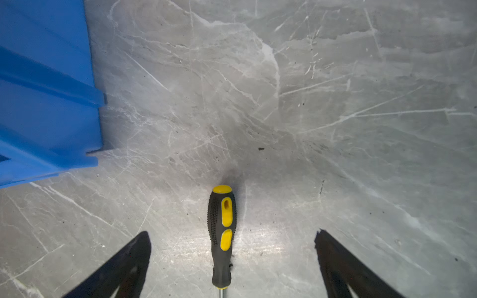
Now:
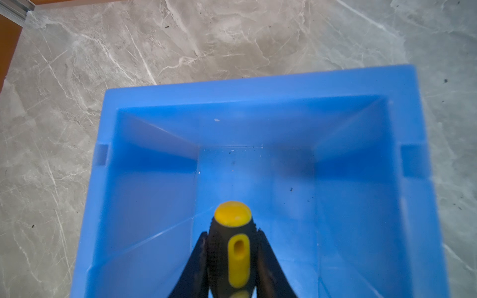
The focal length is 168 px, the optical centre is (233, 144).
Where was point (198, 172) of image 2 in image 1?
out of view
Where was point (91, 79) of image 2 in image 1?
out of view
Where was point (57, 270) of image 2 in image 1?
out of view
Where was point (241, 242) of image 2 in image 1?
moved
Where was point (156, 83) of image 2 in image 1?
out of view
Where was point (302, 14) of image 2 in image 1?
out of view
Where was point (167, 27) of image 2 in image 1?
out of view
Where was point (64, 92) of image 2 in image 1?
out of view
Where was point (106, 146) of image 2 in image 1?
out of view
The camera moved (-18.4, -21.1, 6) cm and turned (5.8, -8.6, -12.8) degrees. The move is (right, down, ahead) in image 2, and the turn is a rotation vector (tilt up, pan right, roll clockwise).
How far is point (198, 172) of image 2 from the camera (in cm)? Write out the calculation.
Same point in image 1: out of view, so can't triangulate
Depth by eye: about 19.2 cm
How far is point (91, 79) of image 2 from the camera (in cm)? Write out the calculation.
Same point in image 1: out of view, so can't triangulate
Depth by eye: about 25.6 cm
